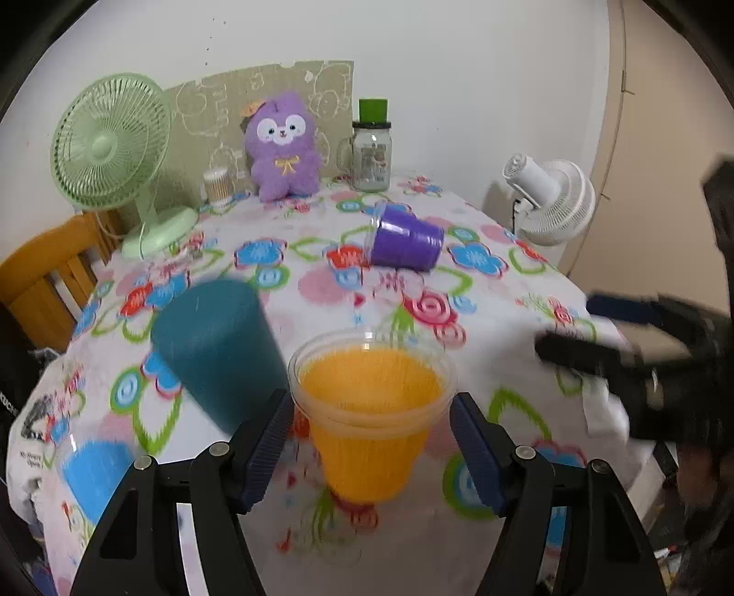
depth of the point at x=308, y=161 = 45.2 cm
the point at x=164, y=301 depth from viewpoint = 27.8 cm
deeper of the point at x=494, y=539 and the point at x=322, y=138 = the point at x=322, y=138
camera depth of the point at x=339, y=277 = 30.6 cm
